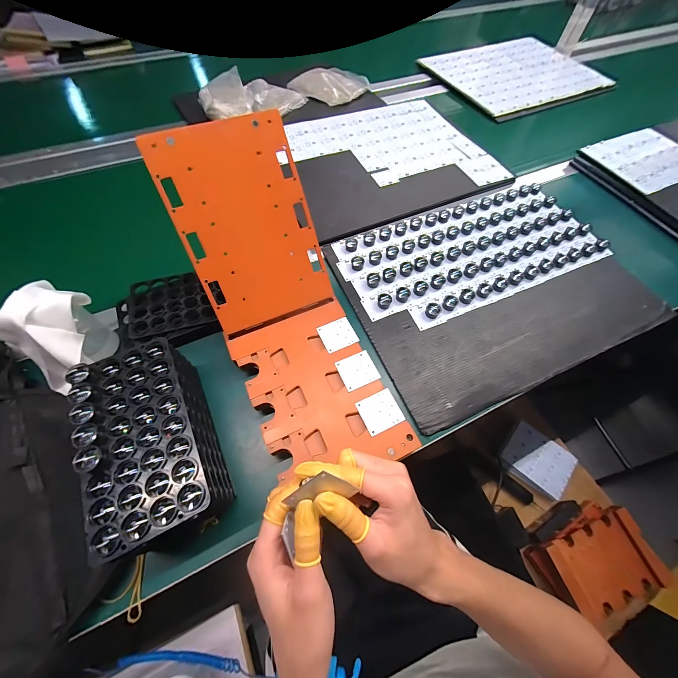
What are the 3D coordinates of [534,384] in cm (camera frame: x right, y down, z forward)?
(27.8, 6.4, 41.0)

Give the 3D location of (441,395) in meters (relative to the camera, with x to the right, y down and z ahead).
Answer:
(0.141, 0.077, 0.397)

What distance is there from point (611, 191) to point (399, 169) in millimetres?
449

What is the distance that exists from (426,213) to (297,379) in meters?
0.407

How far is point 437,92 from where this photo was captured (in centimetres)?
81.5

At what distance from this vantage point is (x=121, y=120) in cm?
180.0

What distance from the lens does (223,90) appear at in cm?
68.5

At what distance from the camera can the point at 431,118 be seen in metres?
0.709

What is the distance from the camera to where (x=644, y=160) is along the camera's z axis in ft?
2.054

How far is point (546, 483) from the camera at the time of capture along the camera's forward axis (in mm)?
801

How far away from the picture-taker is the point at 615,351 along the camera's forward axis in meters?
1.207

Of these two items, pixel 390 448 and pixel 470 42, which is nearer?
pixel 390 448

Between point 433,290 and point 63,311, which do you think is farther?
point 433,290

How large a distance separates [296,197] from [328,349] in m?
0.201

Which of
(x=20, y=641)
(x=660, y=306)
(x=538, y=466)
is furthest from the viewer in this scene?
(x=538, y=466)

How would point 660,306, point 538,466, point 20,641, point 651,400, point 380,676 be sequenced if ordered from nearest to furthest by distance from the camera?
1. point 20,641
2. point 380,676
3. point 660,306
4. point 538,466
5. point 651,400

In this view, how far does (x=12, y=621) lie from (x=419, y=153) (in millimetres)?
920

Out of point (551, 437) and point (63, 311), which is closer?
point (63, 311)

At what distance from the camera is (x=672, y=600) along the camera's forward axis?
90.5 centimetres

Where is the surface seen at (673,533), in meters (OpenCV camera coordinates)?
(1.495, 0.870, 1.287)

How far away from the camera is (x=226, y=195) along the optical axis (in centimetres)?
34.4

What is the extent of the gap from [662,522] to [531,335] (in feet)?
5.519

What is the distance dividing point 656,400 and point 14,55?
2.418 meters
